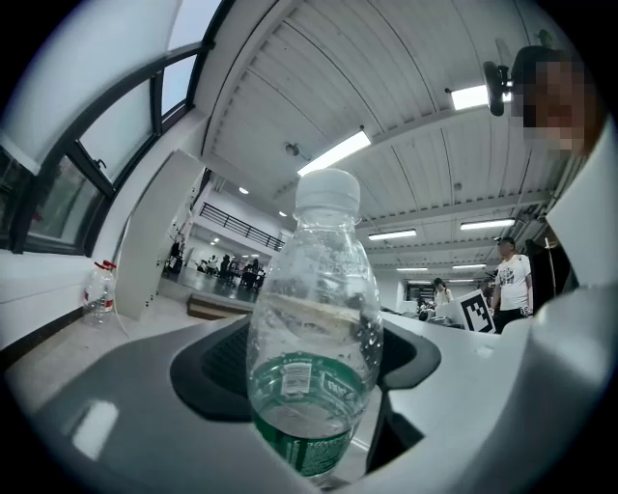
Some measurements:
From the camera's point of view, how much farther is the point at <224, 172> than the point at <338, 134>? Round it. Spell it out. ninety-seven centimetres
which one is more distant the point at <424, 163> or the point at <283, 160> the point at <283, 160>
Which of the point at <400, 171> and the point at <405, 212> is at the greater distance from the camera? the point at <405, 212>
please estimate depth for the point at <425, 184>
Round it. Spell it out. two hundred three centimetres
